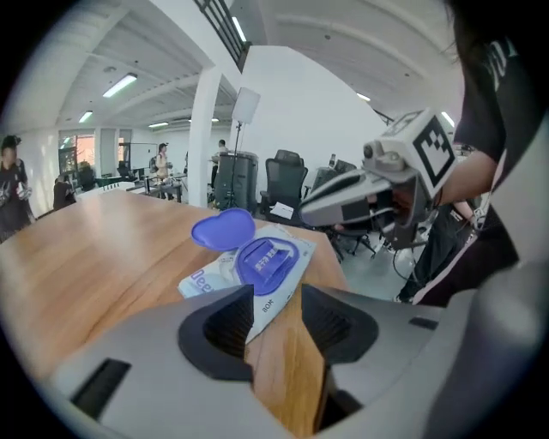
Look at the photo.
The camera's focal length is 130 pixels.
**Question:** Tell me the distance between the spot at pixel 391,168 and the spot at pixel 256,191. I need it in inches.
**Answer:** Estimated: 102 in.

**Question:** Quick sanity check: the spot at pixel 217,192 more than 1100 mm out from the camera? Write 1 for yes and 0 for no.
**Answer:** 1

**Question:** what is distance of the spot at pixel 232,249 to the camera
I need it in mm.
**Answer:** The spot at pixel 232,249 sits about 182 mm away.

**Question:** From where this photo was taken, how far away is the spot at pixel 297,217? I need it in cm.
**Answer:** Close to 143 cm.

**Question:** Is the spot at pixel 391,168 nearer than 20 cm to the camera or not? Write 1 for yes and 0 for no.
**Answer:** 1

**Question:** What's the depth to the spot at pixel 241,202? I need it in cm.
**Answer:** Maybe 203 cm.

